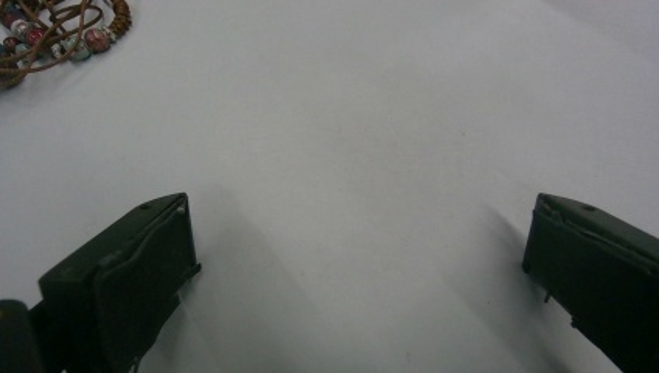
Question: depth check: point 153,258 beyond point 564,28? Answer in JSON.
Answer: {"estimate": false}

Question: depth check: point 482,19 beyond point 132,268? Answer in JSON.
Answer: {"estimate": true}

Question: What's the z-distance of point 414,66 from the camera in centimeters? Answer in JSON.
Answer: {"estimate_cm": 12.9}

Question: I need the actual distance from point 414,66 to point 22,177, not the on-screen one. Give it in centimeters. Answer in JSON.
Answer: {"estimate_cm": 14.1}

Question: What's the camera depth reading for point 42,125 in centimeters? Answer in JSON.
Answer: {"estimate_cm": 11.8}

